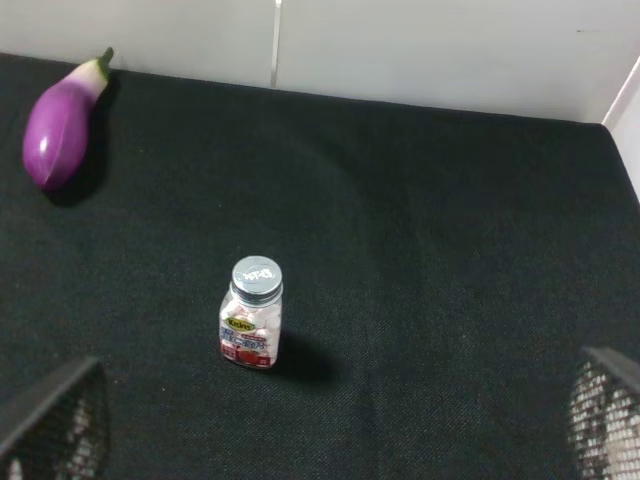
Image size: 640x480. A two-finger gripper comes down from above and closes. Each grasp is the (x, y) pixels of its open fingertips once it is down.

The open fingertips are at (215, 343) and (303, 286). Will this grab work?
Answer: Yes

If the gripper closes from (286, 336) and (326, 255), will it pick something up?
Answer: No

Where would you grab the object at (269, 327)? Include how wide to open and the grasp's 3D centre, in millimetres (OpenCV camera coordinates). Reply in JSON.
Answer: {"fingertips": [[205, 302], [296, 307]], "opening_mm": 58, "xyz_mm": [-43, 40, 390]}

